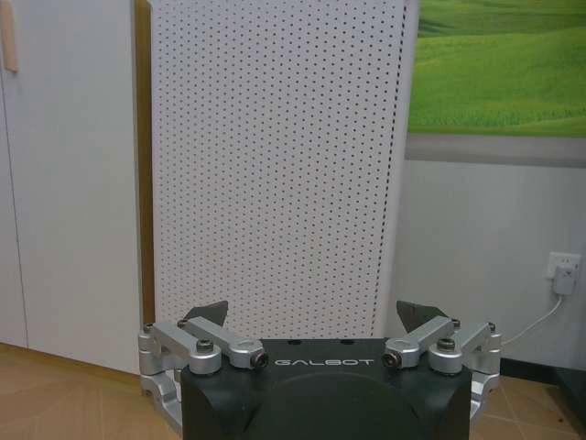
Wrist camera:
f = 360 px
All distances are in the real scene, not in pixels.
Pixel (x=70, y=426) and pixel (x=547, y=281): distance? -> The 3D distance between pixel (x=70, y=426) and pixel (x=547, y=281) comes to 1390 mm.
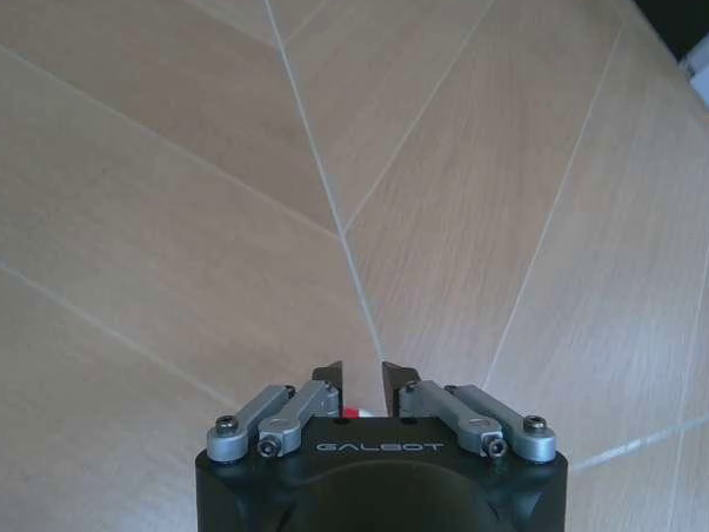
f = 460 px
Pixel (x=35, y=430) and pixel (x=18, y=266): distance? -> The 3D distance between pixel (x=35, y=430) and pixel (x=18, y=266) comes to 108 mm.
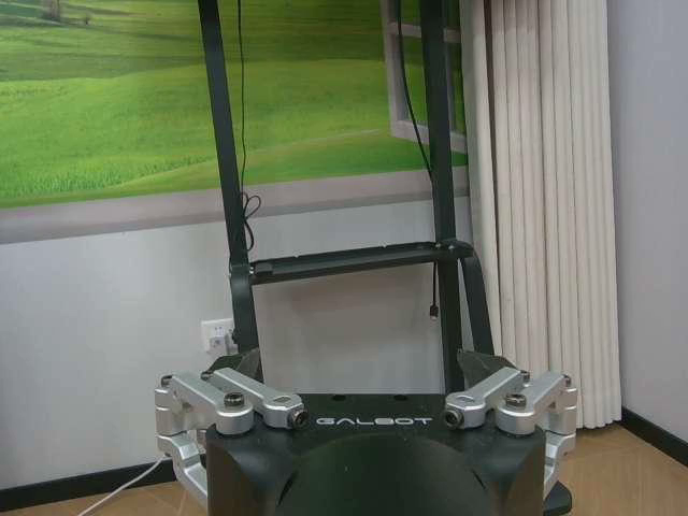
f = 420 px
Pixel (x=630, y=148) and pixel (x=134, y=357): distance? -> The 3D distance between pixel (x=630, y=148) and pixel (x=134, y=357) comes to 1378 mm.
